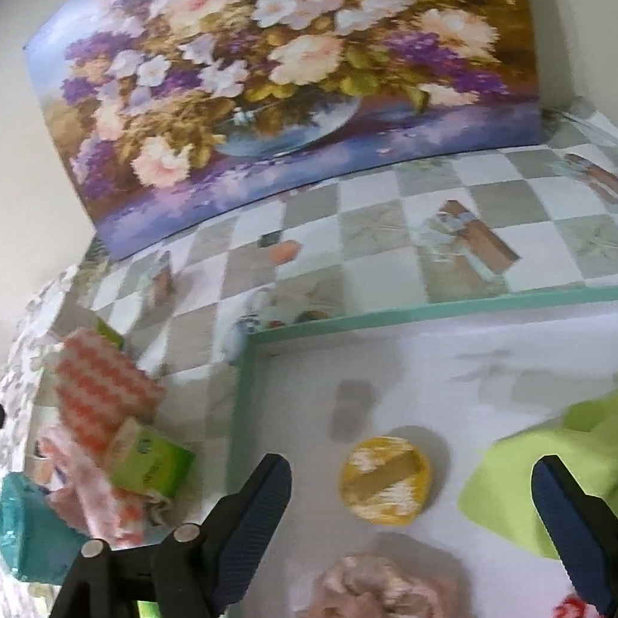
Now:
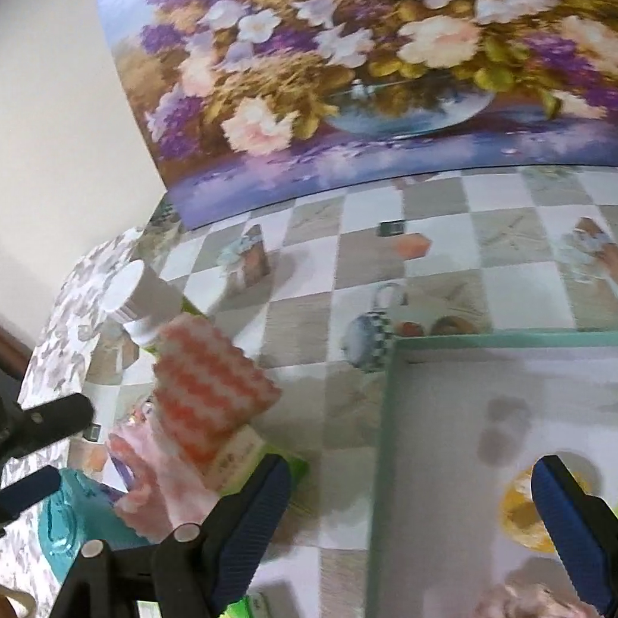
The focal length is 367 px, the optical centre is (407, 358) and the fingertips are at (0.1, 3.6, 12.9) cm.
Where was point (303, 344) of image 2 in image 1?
[193, 350]
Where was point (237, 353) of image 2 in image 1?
[122, 358]
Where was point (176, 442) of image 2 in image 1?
[78, 434]
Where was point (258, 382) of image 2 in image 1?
[143, 382]
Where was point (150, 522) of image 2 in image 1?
[71, 510]
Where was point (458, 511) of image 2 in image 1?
[308, 487]
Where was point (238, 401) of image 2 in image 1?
[128, 398]
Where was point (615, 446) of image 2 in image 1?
[470, 416]
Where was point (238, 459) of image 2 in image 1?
[123, 444]
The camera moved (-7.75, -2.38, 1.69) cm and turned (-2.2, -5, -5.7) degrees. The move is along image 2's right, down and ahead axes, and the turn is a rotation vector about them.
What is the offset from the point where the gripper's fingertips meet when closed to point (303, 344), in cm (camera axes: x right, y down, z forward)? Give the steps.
Match in image 1: (193, 350)
Lens distortion: too large to triangulate
Depth ≈ 27.6 cm
Right of the camera ≈ -8.1 cm
Down from the camera ≈ -1.1 cm
Offset = (right, down, depth) − fingertips = (-8.1, -1.1, 27.6) − (0.1, 3.6, 12.9) = (-8.2, -4.7, 14.7) cm
Would the fingertips close on that exact spot? no
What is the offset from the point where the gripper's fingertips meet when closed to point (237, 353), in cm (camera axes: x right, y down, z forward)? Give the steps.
Match in image 1: (122, 358)
Lens distortion: too large to triangulate
Depth ≈ 19.1 cm
Right of the camera ≈ -9.6 cm
Down from the camera ≈ -0.3 cm
Offset = (right, down, depth) − fingertips = (-9.6, -0.3, 19.1) − (0.1, 3.6, 12.9) = (-9.7, -3.9, 6.2) cm
Would the fingertips close on that exact spot? no
